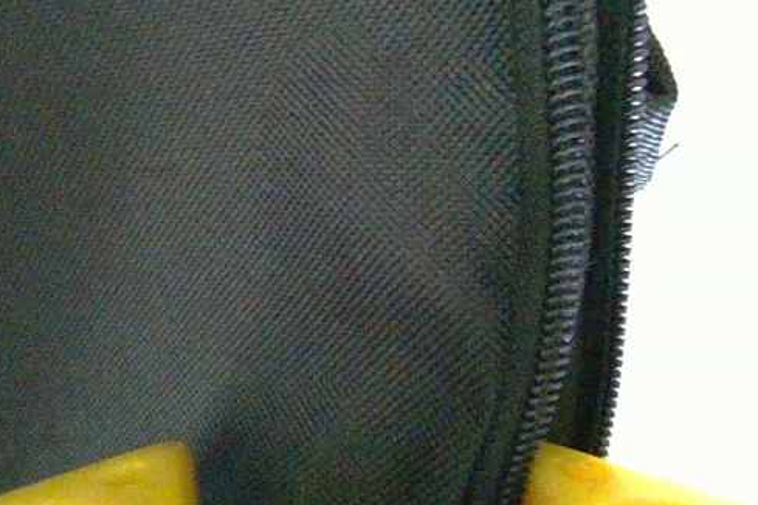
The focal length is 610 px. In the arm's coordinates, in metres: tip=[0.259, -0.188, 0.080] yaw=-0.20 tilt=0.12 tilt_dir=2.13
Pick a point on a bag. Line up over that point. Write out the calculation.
Bag: pixel (254, 171)
Going straight down, the gripper lands at: (347, 473)
Offset right in the picture ≈ -0.015 m
Offset up in the picture ≈ 0.044 m
Picture right, in the arm's axes = (cos(yaw), sin(yaw)) = (cos(-0.20), sin(-0.20)) = (0.980, -0.199)
Picture up, in the arm's axes = (-sin(yaw), cos(yaw)) = (0.199, 0.980)
Move = offset right · picture right + offset up · picture up = -0.015 · (0.980, -0.199) + 0.044 · (0.199, 0.980) = (-0.006, 0.046) m
Target = tip + move = (0.259, -0.188) + (-0.006, 0.046) = (0.253, -0.142) m
Length of the move = √((-0.006)² + 0.046²) = 0.046 m
Lined up before the move (within 0.02 m)? 0.046 ≥ 0.02, so no
